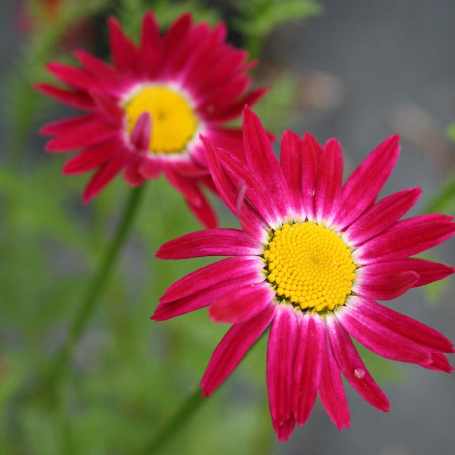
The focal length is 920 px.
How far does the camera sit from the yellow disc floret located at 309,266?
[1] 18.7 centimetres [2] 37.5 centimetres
[1] 18.7 centimetres
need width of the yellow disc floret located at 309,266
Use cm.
1.8 centimetres
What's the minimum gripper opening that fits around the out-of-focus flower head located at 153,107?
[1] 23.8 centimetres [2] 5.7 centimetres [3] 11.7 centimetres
[2] 5.7 centimetres
